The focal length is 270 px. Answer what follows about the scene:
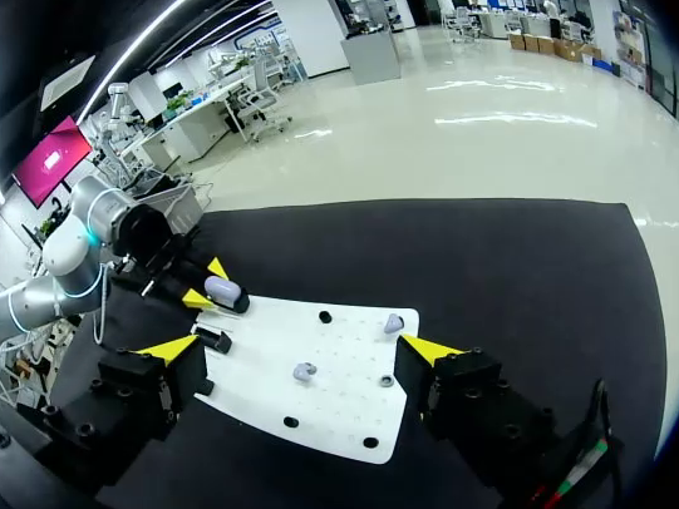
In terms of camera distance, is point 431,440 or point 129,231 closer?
point 431,440

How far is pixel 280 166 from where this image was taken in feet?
7.385

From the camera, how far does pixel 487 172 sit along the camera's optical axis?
4.711 feet

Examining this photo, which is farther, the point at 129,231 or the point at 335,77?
the point at 335,77

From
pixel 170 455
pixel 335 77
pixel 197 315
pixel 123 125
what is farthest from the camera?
pixel 335 77

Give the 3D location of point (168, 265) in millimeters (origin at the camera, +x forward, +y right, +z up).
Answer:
(311, -233, -16)

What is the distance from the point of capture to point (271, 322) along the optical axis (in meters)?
0.306

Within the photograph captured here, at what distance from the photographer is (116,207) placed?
0.927 ft

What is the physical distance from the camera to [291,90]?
4187 mm

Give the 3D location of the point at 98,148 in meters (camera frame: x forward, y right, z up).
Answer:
(1.732, -2.467, 1.113)

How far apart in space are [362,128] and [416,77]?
1699mm

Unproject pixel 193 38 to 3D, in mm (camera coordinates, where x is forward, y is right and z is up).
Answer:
(3818, -3126, 4968)

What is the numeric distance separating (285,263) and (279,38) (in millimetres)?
6188

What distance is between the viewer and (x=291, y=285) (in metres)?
0.342

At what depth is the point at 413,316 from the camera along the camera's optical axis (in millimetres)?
261

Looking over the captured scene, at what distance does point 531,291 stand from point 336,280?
23.7 cm

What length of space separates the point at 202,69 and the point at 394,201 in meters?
6.532

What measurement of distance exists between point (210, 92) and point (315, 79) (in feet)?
6.692

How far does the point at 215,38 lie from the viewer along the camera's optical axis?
13.422ft

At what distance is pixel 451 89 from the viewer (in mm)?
2414

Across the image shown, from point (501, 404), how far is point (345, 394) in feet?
0.648

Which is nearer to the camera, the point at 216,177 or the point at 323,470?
the point at 323,470

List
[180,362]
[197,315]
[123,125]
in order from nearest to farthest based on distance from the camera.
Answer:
[180,362], [197,315], [123,125]
